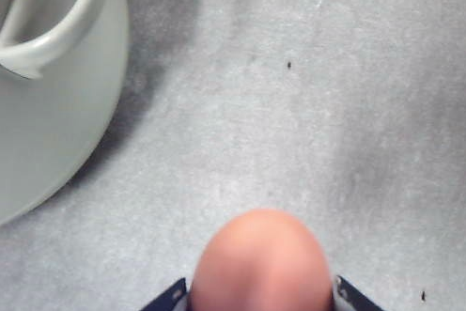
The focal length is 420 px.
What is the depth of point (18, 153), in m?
0.21
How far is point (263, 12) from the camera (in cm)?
28.4
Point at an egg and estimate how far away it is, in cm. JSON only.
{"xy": [260, 300], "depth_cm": 10.6}
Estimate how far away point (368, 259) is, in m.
0.26
